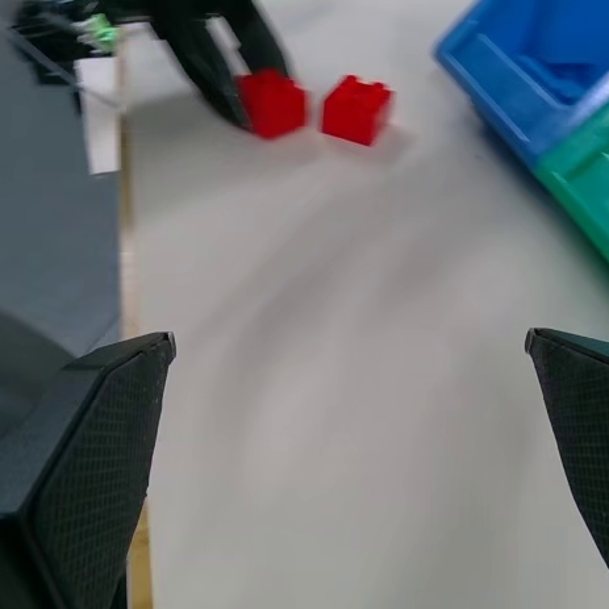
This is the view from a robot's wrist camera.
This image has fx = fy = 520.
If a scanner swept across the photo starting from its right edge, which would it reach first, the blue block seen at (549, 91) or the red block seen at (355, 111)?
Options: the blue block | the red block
the blue block
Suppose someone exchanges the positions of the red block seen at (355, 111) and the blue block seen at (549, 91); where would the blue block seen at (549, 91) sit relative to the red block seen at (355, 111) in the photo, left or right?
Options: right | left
left
